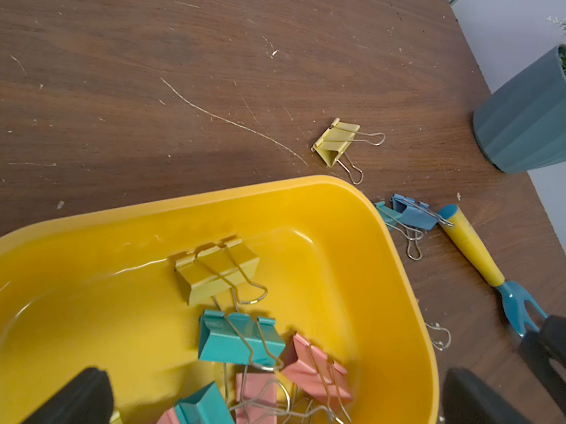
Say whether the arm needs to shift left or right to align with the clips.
left
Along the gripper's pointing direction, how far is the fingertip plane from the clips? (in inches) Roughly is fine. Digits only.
3
